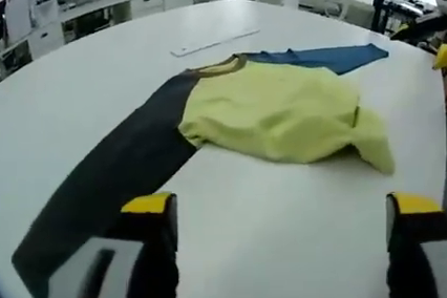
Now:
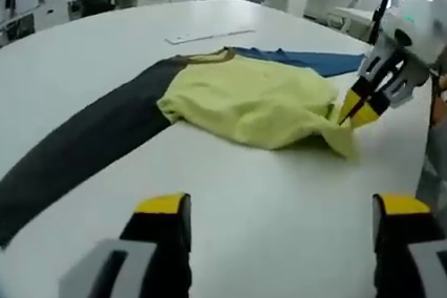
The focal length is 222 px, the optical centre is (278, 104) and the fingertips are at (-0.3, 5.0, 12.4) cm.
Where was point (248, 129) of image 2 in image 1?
[279, 143]
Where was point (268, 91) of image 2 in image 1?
[289, 99]
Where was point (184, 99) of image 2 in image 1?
[205, 119]
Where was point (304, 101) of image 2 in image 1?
[331, 106]
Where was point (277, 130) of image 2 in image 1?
[309, 141]
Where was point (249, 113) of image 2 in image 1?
[277, 126]
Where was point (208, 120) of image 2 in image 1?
[235, 139]
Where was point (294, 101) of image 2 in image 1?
[320, 107]
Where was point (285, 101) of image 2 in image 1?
[311, 108]
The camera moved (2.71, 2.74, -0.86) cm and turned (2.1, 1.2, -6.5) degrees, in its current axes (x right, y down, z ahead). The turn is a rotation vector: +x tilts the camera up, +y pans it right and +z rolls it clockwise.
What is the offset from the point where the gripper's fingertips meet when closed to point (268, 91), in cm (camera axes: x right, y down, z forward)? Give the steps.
In image 1: (289, 99)
Lens distortion: small
Without the rotation = (289, 99) rotated by (-2.1, -1.2, 6.5) degrees = (284, 108)
Disparity in y = 108 - 91 = 17 px
Pixels from centre = 108 - 104 = 4 px
Depth = (focal length · move down - pixels from centre · move ahead) / disparity = (222 · 2.74 - 4 · (-0.86)) / 17 = (608.28 - (-3.44)) / 17 = 611.72 / 17 = 36.0 cm
Right of the camera ≈ -1.8 cm
Down from the camera ≈ -2.0 cm
Offset = (right, down, depth) - fingertips = (-1.8, -2.0, 36.0) - (-0.3, 5.0, 12.4) = (-1.5, -7.0, 23.6) cm
Between the fingers? no
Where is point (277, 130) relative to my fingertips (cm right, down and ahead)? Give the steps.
In image 1: (309, 141)
Lens distortion: small
Without the rotation = (309, 141) rotated by (-2.1, -1.2, 6.5) degrees = (300, 152)
Disparity in x = 300 - 277 = 23 px
Pixels from centre = 300 - 278 = 22 px
Depth = (focal length · move right - pixels from centre · move ahead) / disparity = (222 · 2.71 - 22 · (-0.86)) / 23 = (601.62 - (-18.92)) / 23 = 620.54 / 23 = 27.0 cm
Right of the camera ≈ -0.2 cm
Down from the camera ≈ 3.3 cm
Offset = (right, down, depth) - fingertips = (-0.2, 3.3, 27.0) - (-0.3, 5.0, 12.4) = (0.1, -1.7, 14.6) cm
Between the fingers? no
